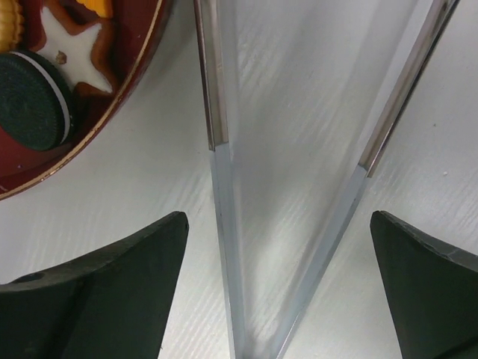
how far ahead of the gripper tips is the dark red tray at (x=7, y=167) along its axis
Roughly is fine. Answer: The dark red tray at (x=7, y=167): 3 centimeters.
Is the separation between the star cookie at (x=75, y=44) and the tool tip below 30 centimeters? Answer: yes
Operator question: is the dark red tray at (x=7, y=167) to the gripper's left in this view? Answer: yes
